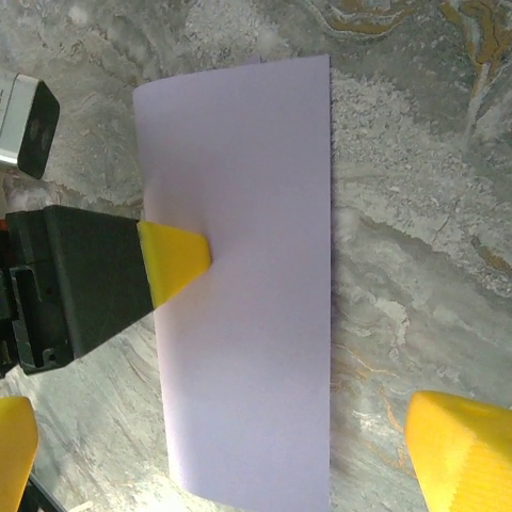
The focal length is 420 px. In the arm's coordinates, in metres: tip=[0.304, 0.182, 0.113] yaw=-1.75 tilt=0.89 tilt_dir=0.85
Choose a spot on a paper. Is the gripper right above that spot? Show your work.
Paper: pixel (235, 139)
Spot straight below the gripper: (403, 339)
Gap right in the picture: about -0.079 m
Gap up in the picture: about 0.090 m
Picture right, in the arm's axes = (cos(yaw), sin(yaw)) = (cos(-1.75), sin(-1.75)) = (-0.178, -0.984)
Picture up, in the arm's axes = (-sin(yaw), cos(yaw)) = (0.984, -0.178)
Move = gap right * picture right + gap up * picture up = -0.079 * (-0.178, -0.984) + 0.090 * (0.984, -0.178) = (0.103, 0.062) m
New position = tip + move = (0.304, 0.182) + (0.103, 0.062) = (0.407, 0.244) m
Length of the move = sqrt(0.103^2 + 0.062^2) = 0.120 m
Lined up (within 0.02 m)? 0.120 >= 0.02, so no
